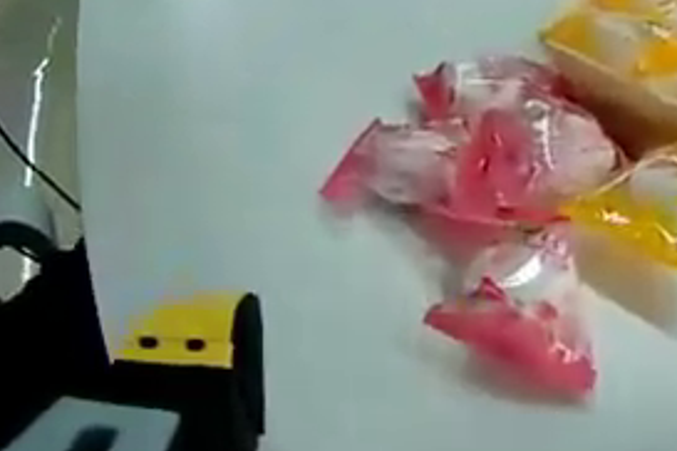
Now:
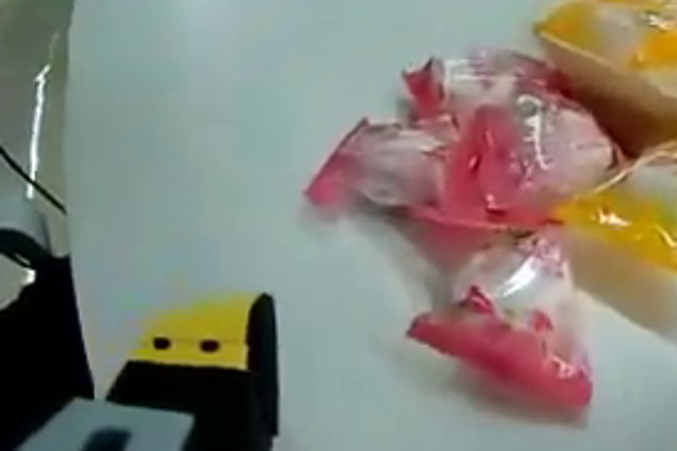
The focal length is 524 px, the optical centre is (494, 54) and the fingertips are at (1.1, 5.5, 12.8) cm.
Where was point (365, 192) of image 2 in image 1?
[378, 189]
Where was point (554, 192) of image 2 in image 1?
[558, 192]
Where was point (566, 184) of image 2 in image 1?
[570, 185]
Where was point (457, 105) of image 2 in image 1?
[467, 108]
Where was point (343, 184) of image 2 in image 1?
[357, 182]
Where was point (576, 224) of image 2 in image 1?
[581, 221]
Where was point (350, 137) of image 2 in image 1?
[364, 137]
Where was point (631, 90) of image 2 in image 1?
[633, 97]
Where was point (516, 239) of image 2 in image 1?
[525, 235]
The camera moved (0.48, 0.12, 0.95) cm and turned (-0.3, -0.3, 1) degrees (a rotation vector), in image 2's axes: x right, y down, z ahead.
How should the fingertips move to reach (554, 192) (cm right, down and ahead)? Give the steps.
Match in image 1: (558, 192)
Lens distortion: too large to triangulate
Depth: about 16.4 cm
Right of the camera: about 1.9 cm
Down from the camera: about 4.5 cm
From the fingertips = (right, down, depth) - fingertips = (1.9, 4.5, 16.4) - (1.1, 5.5, 12.8) = (0.8, -1.0, 3.6) cm
Between the fingers? no
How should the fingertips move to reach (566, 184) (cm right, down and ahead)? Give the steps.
Match in image 1: (570, 185)
Lens distortion: small
Corrected for the turn = (570, 185) rotated by (0.3, 0.3, -1) degrees = (575, 181)
Disparity in x = 575 - 566 = 9 px, too small to triangulate
Depth: about 16.6 cm
Right of the camera: about 2.4 cm
Down from the camera: about 4.3 cm
From the fingertips = (right, down, depth) - fingertips = (2.4, 4.3, 16.6) - (1.1, 5.5, 12.8) = (1.3, -1.2, 3.8) cm
Between the fingers? no
